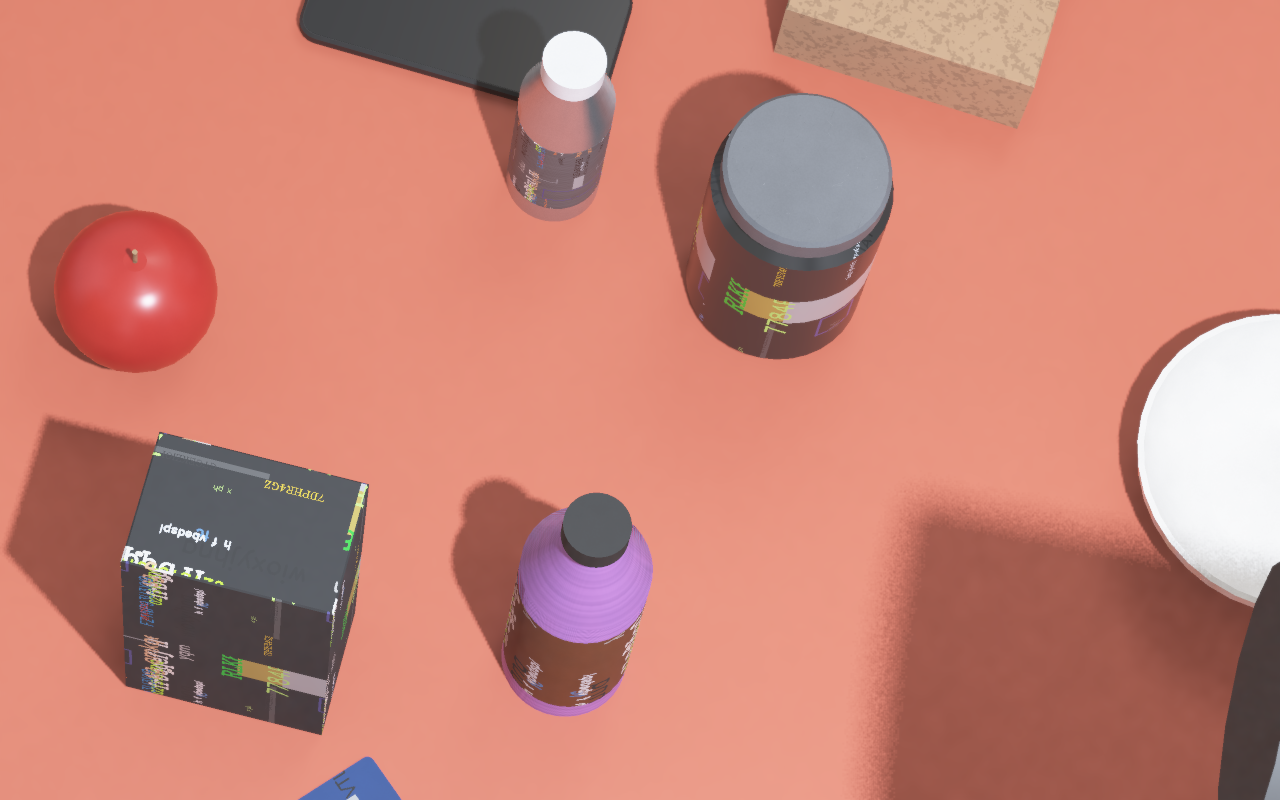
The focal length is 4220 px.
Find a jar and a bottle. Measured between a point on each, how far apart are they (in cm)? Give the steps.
Jar: at (789, 226), depth ≈ 193.5 cm
Bottle: at (576, 606), depth ≈ 185.0 cm
Gap across the image ≈ 19.6 cm
Depth gap = 193.5 − 185.0 = 8.5 cm
Distance = √(gap across the image² + depth gap²) = √(19.6² + 8.5²) = 21.4 cm
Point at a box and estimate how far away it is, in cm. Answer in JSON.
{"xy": [241, 582], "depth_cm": 180.3}
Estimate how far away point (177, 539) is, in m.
1.807
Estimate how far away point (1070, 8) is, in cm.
214.3
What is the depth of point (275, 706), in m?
1.933
